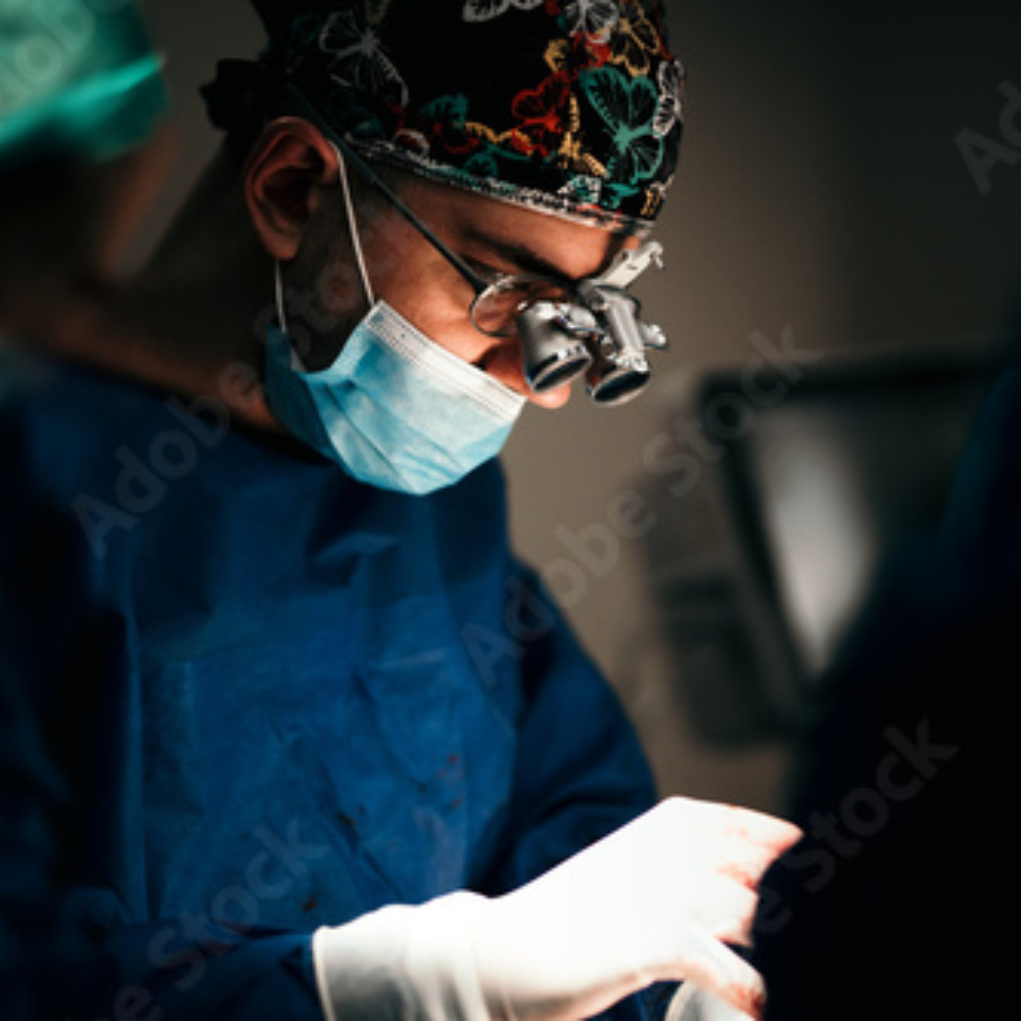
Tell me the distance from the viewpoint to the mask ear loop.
It's roughly 0.787 m from the lens.
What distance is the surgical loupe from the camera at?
0.760 m from the camera.
